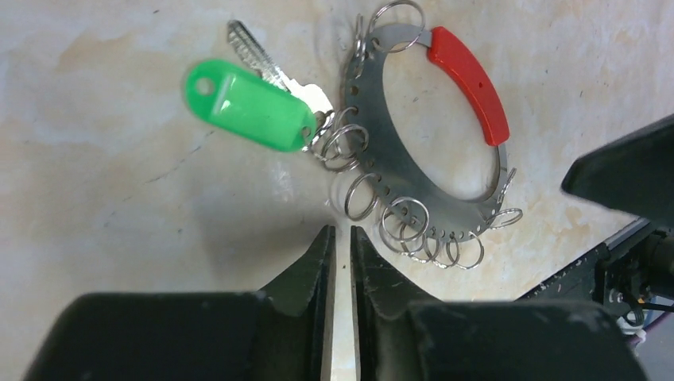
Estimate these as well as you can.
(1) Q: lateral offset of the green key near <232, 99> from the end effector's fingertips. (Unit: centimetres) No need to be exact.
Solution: left by 4 cm
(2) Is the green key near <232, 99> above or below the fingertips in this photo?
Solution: above
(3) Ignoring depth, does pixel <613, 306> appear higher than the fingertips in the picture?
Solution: no
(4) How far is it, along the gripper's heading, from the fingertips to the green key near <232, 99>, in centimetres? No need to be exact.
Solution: 2 cm
